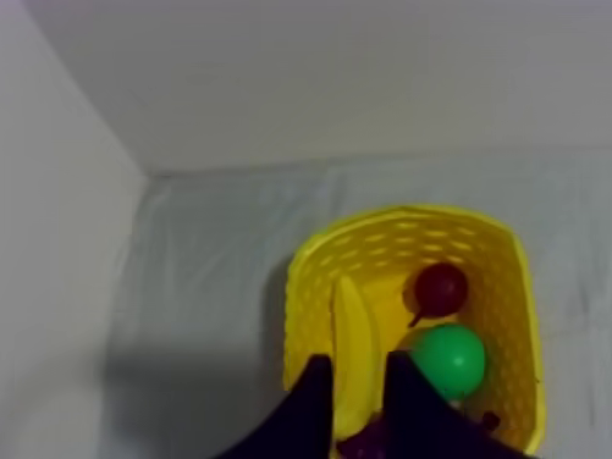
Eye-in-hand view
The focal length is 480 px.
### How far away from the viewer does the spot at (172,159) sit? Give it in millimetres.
It's 557 mm away.

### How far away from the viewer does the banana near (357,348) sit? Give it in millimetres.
It's 421 mm away.

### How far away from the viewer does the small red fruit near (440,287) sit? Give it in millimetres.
It's 406 mm away.

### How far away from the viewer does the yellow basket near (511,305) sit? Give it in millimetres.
It's 358 mm away.

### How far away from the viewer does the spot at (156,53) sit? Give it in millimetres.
It's 418 mm away.

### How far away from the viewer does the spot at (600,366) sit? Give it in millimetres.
It's 377 mm away.

